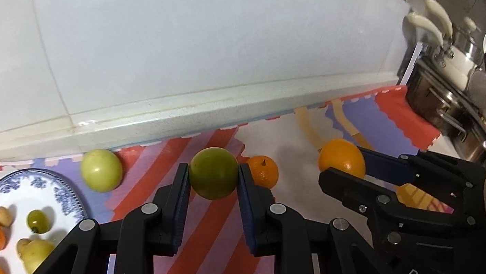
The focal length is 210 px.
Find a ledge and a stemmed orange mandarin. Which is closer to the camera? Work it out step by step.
Ledge: at (181, 102), depth ≈ 25.3 cm
Stemmed orange mandarin: at (263, 172), depth ≈ 20.4 cm
Comparison: 20.4 < 25.3
Closer to the camera: stemmed orange mandarin
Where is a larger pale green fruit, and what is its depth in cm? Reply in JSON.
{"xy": [101, 169], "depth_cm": 18.9}
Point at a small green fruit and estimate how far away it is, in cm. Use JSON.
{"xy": [213, 173], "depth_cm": 10.8}
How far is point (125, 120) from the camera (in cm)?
23.4
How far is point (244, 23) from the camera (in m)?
0.212
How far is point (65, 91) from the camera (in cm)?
19.1
